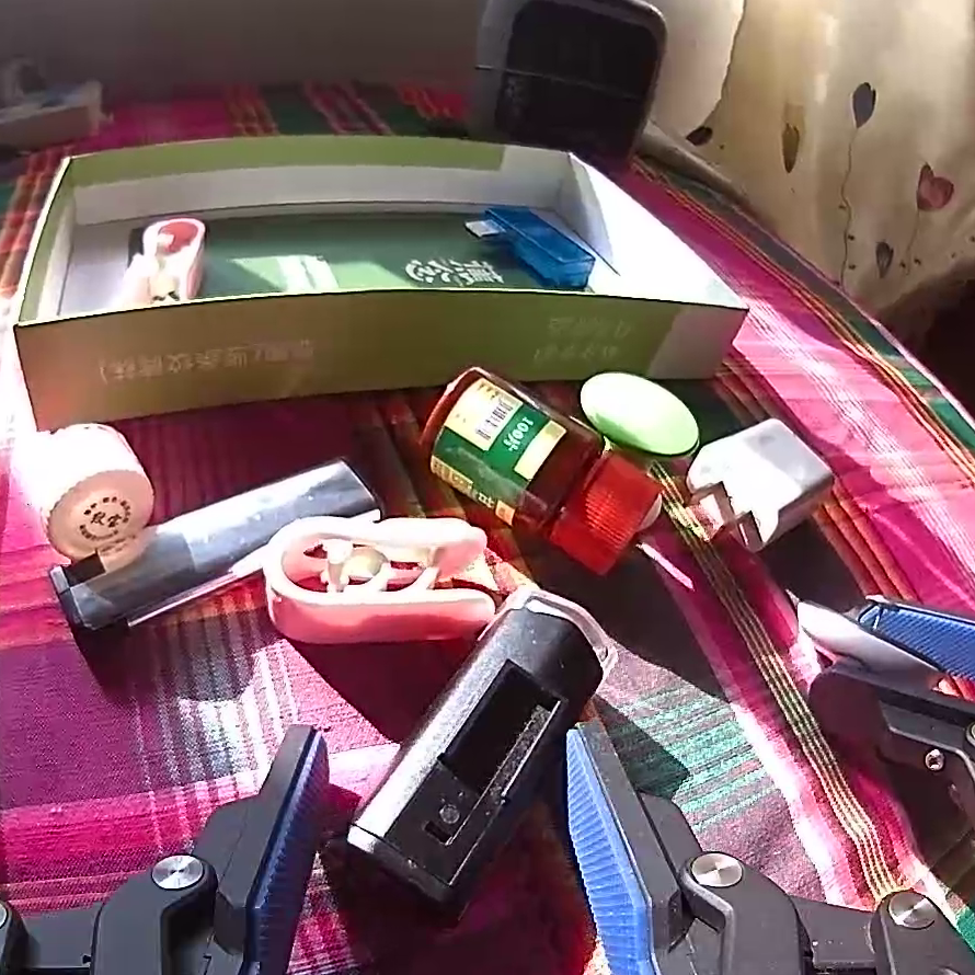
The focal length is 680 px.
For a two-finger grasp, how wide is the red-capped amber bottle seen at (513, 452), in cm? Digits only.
3.0
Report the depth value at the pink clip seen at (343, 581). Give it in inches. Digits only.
5.4
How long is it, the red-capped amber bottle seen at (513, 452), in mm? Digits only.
56
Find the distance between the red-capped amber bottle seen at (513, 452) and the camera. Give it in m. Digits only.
0.153
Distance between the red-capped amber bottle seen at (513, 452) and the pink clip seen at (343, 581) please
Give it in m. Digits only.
0.049
